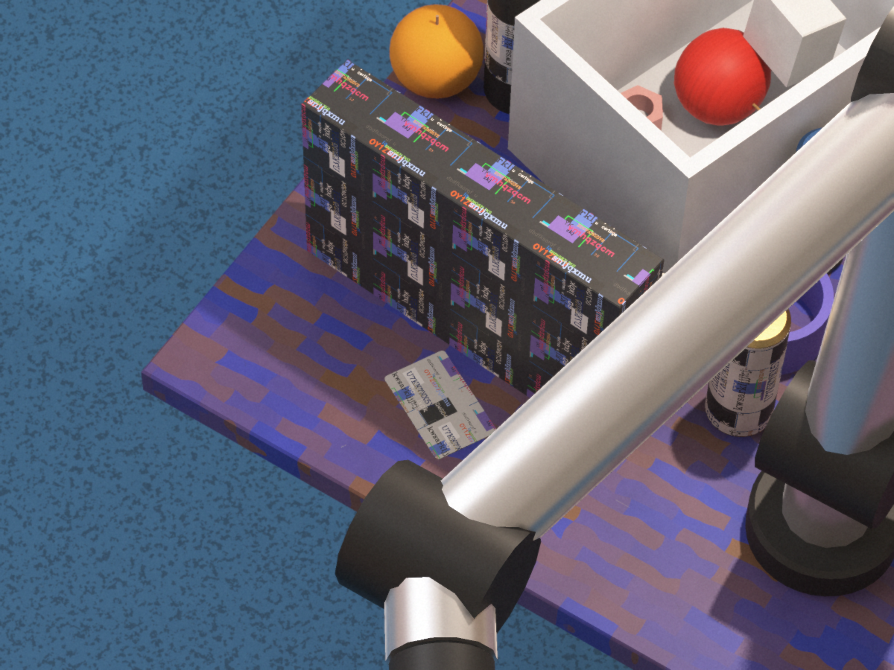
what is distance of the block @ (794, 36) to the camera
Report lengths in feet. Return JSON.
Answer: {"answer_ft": 7.9}
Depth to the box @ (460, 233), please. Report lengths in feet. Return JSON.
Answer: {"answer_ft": 7.4}
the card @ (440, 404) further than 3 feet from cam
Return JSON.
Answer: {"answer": true}
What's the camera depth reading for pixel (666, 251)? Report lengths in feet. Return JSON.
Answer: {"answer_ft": 7.8}
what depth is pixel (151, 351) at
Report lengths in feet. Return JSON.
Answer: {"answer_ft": 11.3}
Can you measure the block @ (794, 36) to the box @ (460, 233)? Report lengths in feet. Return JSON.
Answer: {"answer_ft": 1.1}
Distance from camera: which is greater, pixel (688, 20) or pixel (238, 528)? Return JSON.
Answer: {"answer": "pixel (238, 528)"}
